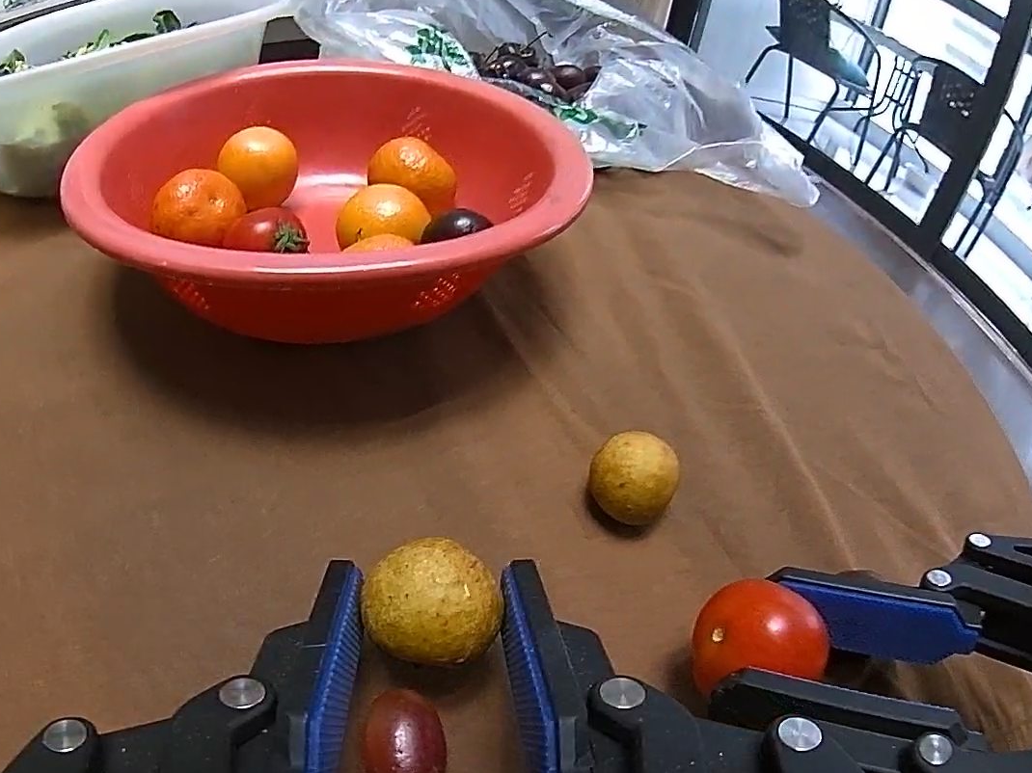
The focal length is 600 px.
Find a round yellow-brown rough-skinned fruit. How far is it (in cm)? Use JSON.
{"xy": [432, 602], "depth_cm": 10.6}
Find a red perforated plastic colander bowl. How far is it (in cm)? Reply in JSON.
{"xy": [320, 287], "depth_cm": 14.1}
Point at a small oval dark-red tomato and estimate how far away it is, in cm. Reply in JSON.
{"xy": [403, 747], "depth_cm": 11.0}
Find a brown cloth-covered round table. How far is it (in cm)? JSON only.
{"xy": [15, 506], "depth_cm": 14.8}
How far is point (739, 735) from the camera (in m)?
0.07
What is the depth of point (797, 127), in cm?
216.2
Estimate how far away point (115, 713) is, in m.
0.12
